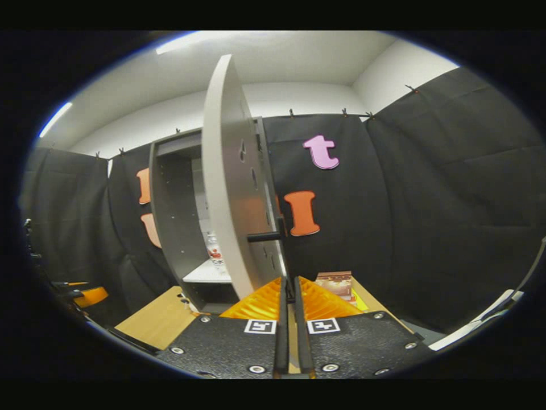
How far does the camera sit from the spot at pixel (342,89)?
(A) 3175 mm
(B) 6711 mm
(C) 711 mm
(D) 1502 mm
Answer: D
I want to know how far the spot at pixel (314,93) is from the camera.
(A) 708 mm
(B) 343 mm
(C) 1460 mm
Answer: C
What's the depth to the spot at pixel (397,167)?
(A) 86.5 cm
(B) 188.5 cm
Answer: A
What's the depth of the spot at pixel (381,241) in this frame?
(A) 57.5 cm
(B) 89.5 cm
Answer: B
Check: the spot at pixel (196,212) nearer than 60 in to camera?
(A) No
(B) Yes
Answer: B
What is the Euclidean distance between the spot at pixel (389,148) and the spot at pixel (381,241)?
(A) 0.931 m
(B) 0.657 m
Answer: B
